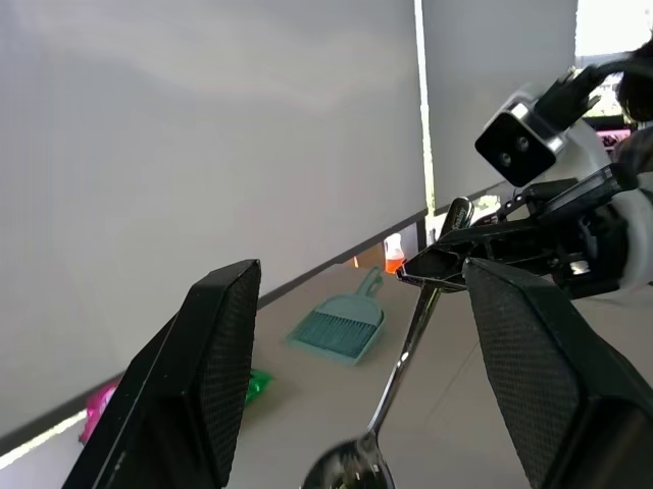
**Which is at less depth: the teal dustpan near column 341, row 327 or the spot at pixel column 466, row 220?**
Should be the spot at pixel column 466, row 220.

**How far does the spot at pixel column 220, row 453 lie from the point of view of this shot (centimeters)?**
That's 7.0 cm.

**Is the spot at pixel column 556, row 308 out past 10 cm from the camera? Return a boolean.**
false

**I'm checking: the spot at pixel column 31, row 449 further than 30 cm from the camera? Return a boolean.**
true

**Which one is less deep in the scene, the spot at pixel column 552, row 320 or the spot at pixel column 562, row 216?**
Closer: the spot at pixel column 552, row 320

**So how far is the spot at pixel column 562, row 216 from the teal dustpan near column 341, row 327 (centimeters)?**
It comes to 47.8 cm.

